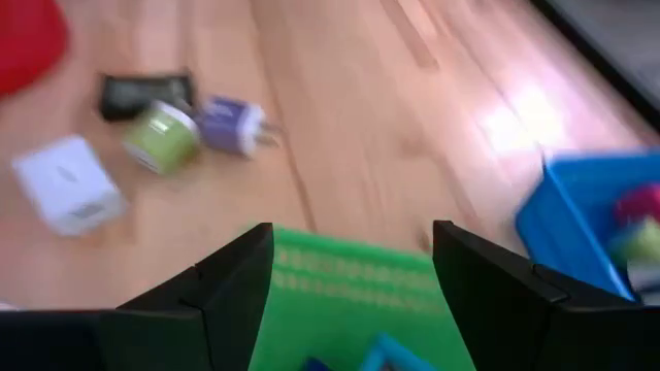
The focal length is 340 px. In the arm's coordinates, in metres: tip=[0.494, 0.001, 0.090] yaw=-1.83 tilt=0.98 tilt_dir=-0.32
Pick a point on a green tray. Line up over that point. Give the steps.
Green tray: pixel (356, 290)
Going straight down, the gripper lands at: (331, 312)
Offset right in the image ≈ 0.012 m
Offset up in the image ≈ 0.007 m
Image right, in the arm's axes = (cos(yaw), sin(yaw)) = (cos(-1.83), sin(-1.83)) = (-0.256, -0.967)
Image up, in the arm's axes = (-sin(yaw), cos(yaw)) = (0.967, -0.256)
Move = offset right · image right + offset up · image up = 0.012 · (-0.256, -0.967) + 0.007 · (0.967, -0.256) = (0.004, -0.013) m
Goal = tip + move = (0.494, 0.001) + (0.004, -0.013) = (0.498, -0.012) m
Distance to move = √(0.004² + (-0.013)²) = 0.014 m
Lined up before the move (within 0.02 m)? 0.014 < 0.02, so yes
